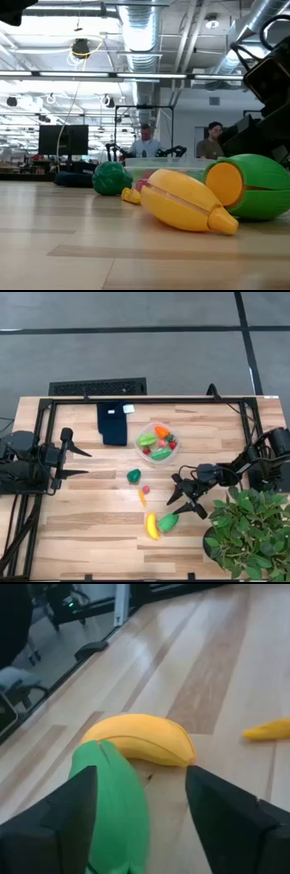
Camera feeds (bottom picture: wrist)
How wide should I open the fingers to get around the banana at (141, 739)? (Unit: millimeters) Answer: Approximately 33 millimeters
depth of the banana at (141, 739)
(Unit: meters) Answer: Approximately 0.186 meters
